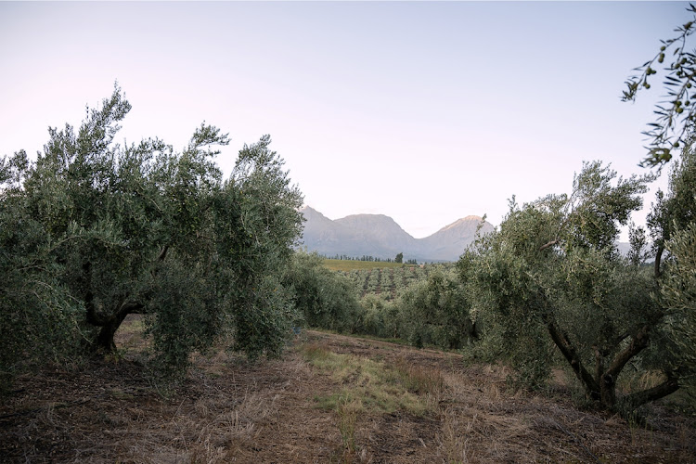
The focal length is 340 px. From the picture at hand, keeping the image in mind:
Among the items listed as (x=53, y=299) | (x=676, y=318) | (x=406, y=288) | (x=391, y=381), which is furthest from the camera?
(x=406, y=288)

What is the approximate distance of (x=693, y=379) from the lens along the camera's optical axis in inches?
362

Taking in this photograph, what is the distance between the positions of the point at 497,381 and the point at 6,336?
728 inches

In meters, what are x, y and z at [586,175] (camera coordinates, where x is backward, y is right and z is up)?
(-12.55, 8.78, 2.07)

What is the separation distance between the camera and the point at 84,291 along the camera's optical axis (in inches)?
401

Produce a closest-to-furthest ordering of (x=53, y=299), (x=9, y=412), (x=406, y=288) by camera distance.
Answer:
(x=53, y=299), (x=9, y=412), (x=406, y=288)

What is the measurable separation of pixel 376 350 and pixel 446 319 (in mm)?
7691

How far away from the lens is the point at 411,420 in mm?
11078

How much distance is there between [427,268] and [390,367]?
16.0 metres

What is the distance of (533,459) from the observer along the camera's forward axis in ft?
27.9

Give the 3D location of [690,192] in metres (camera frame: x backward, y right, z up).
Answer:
(-10.19, 10.27, 1.18)

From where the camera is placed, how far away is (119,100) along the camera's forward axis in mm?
10320

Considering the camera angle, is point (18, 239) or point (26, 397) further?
point (26, 397)

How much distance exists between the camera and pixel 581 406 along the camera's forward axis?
1272cm

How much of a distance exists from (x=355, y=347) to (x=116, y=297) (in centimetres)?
1952

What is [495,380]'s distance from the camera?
1770 centimetres

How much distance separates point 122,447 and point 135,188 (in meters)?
6.08

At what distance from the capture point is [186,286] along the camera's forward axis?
1004 centimetres

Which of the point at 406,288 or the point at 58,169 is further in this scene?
the point at 406,288

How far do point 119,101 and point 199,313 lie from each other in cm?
686

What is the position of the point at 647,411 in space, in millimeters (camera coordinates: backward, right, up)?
(-12352, 10867, -6520)

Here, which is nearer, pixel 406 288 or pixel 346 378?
pixel 346 378

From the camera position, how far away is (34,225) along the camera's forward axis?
697 centimetres
